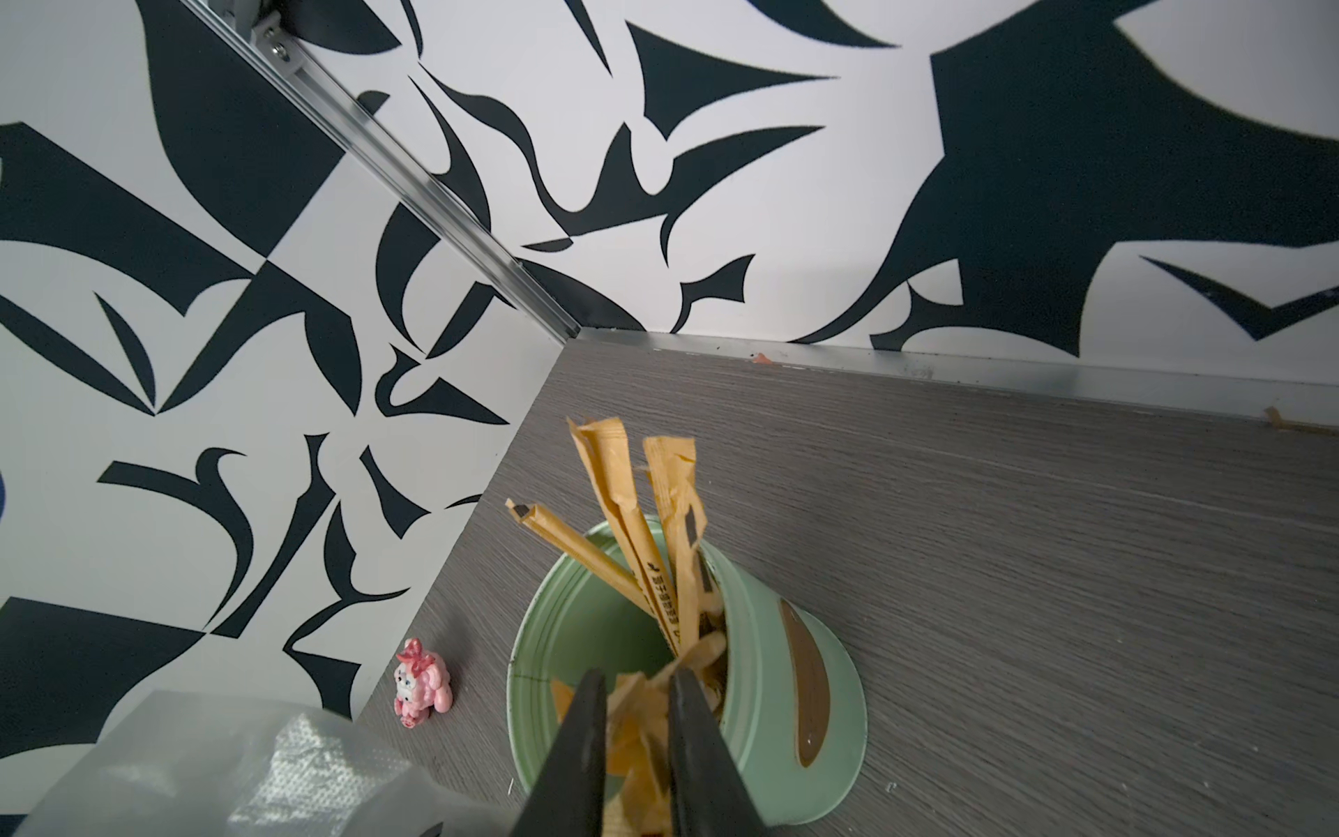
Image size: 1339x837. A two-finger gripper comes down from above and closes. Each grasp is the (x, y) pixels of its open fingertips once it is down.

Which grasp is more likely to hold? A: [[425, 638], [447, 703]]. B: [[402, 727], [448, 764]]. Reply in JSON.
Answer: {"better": "A", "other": "slips"}

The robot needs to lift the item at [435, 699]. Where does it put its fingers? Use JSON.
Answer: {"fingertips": [[423, 726], [433, 632]]}

